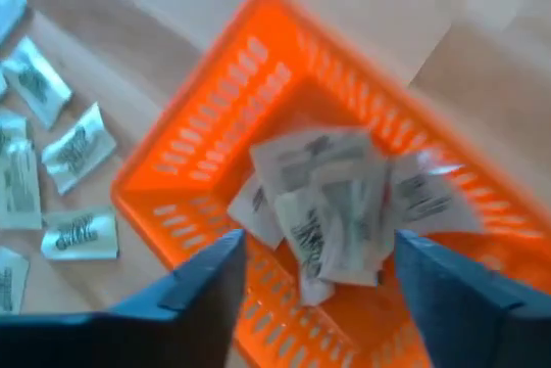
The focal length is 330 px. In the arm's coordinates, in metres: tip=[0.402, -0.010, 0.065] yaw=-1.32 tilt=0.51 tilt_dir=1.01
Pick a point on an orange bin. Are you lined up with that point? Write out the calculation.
Orange bin: at (280, 81)
Going straight down, the gripper lands at: (355, 224)
Error right in the picture ≈ -0.037 m
Error up in the picture ≈ 0.072 m
Picture right, in the arm's axes = (cos(yaw), sin(yaw)) = (cos(-1.32), sin(-1.32)) = (0.248, -0.969)
Picture up, in the arm's axes = (-sin(yaw), cos(yaw)) = (0.969, 0.248)
Move = error right · picture right + error up · picture up = -0.037 · (0.248, -0.969) + 0.072 · (0.969, 0.248) = (0.061, 0.054) m
New position = tip + move = (0.402, -0.010) + (0.061, 0.054) = (0.463, 0.044) m
Length of the move = √(0.061² + 0.054²) = 0.081 m
Lined up (within 0.02 m)? 0.081 ≥ 0.02, so no
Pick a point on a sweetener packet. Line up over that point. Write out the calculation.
Sweetener packet: at (80, 238)
Going straight down, the gripper lands at: (355, 224)
Error right in the picture ≈ -0.186 m
Error up in the picture ≈ -0.018 m
Picture right, in the arm's axes = (cos(yaw), sin(yaw)) = (cos(-1.32), sin(-1.32)) = (0.248, -0.969)
Picture up, in the arm's axes = (-sin(yaw), cos(yaw)) = (0.969, 0.248)
Move = error right · picture right + error up · picture up = -0.186 · (0.248, -0.969) + (-0.018) · (0.969, 0.248) = (-0.064, 0.176) m
New position = tip + move = (0.402, -0.010) + (-0.064, 0.176) = (0.338, 0.166) m
Length of the move = √((-0.064)² + 0.176²) = 0.187 m
Lined up to begin with (within 0.02 m)? 0.187 ≥ 0.02, so no
